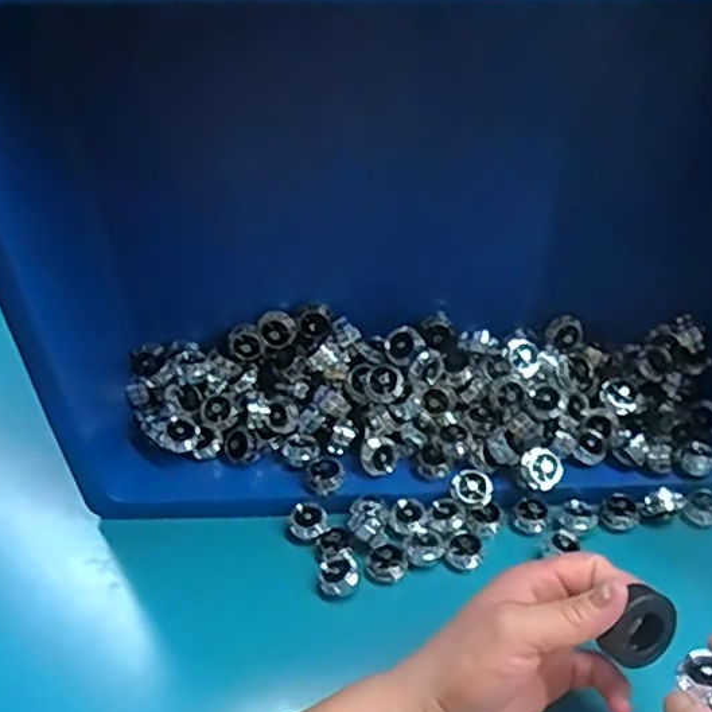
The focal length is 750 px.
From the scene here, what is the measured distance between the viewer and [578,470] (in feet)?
1.595

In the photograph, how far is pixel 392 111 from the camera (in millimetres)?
495

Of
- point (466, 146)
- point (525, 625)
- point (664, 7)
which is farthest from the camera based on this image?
point (466, 146)

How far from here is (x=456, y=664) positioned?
320 mm

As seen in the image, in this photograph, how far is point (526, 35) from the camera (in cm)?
47.1

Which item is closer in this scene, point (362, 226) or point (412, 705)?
point (412, 705)

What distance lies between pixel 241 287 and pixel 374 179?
0.118 m

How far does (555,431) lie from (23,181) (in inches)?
13.64

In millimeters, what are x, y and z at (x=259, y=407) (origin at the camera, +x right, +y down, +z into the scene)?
(-64, 36, 508)

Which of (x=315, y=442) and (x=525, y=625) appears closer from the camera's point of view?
(x=525, y=625)

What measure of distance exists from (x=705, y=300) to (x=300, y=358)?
28.5 centimetres

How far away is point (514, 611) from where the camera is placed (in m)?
0.322

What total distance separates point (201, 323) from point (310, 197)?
0.116m

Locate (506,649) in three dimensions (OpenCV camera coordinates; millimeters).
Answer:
(67, 130, 315)

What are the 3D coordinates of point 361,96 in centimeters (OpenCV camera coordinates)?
(0.5, -15.4, 48.5)

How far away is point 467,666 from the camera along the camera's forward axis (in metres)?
0.317

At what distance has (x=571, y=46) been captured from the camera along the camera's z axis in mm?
472

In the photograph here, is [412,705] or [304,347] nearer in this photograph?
[412,705]

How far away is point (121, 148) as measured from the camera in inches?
17.98

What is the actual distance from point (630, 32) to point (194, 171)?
27.2 cm

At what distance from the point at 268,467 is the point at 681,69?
361mm

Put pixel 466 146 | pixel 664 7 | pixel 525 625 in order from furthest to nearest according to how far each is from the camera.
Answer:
pixel 466 146 > pixel 664 7 > pixel 525 625

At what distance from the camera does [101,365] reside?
1.721 feet
